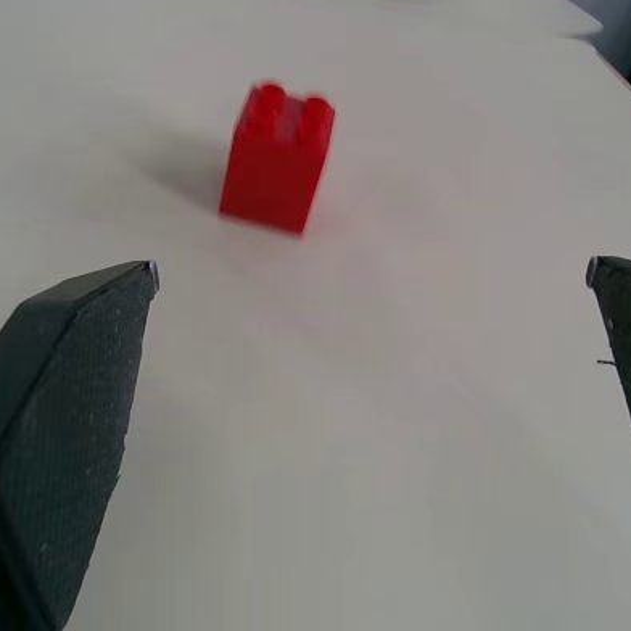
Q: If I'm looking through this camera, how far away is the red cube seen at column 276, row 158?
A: 21.1 centimetres
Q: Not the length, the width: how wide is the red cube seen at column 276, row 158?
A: 3.1 centimetres
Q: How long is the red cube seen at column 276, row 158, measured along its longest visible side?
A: 4.7 centimetres
